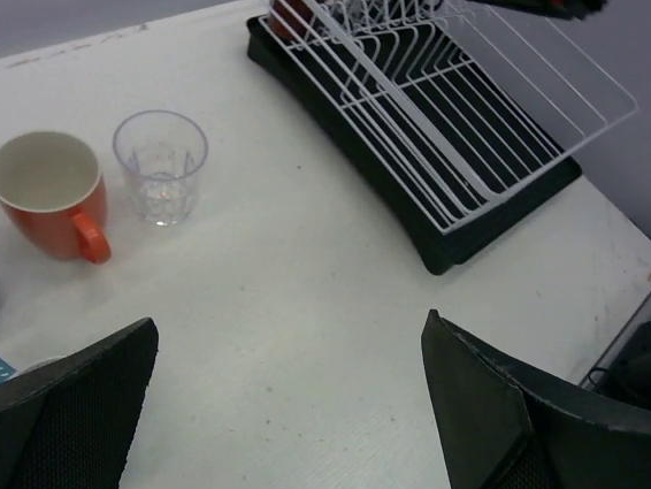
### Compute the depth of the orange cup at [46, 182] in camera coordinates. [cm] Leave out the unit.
37.0

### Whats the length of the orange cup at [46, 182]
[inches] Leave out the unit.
4.1

